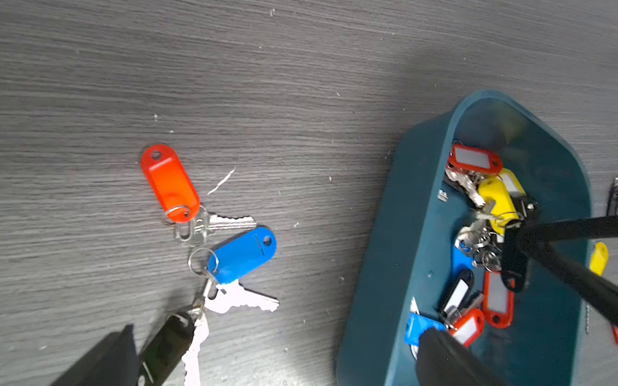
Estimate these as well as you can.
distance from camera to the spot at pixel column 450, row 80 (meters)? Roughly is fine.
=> About 0.31 meters.
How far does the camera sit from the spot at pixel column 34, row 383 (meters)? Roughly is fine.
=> About 0.16 meters.
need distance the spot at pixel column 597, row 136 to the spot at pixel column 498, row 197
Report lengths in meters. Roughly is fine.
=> About 0.23 meters.
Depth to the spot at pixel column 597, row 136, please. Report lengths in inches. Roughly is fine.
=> About 17 inches.
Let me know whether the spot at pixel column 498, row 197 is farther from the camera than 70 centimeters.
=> No.
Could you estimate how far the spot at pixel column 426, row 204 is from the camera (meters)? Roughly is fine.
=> About 0.20 meters.
